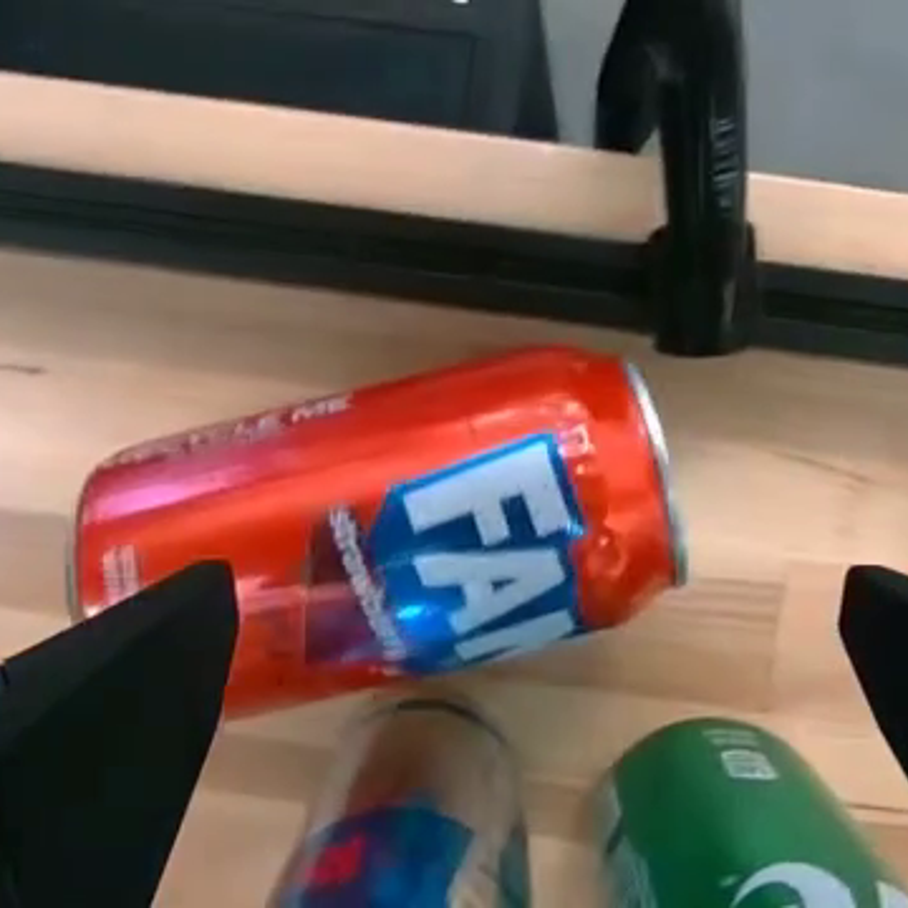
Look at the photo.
Q1. Swiping the upright green can at x=745, y=820 toward the gripper: right or left, from the camera's view?
A1. left

Q2. Sliding the upright silver-blue can at x=404, y=808 toward the upright green can at x=745, y=820? Push it left or right, as the camera sees it?
A2. right

